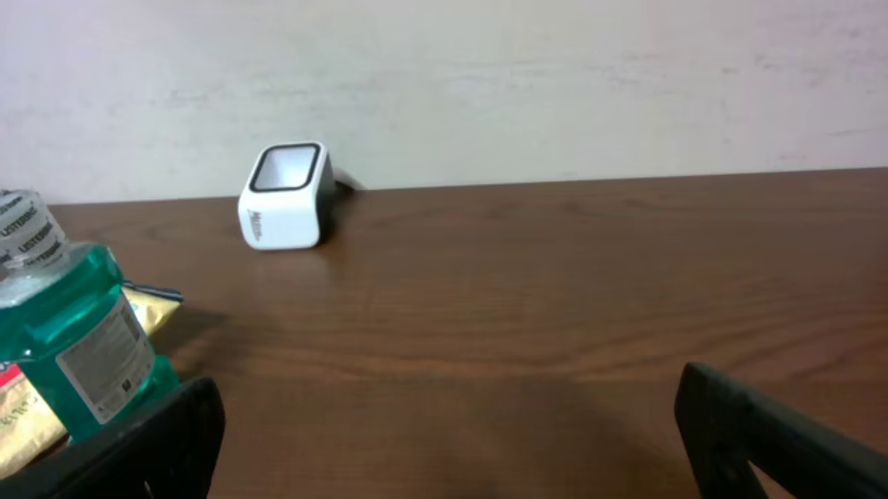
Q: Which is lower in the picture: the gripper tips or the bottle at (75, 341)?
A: the gripper tips
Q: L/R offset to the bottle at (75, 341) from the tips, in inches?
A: 7.9in left
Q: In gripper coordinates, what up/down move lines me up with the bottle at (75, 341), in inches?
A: 3.0in down
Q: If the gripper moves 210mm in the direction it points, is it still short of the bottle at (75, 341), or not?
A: no
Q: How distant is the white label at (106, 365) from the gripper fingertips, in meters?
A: roughly 0.258m
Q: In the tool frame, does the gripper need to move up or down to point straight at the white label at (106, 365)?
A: down
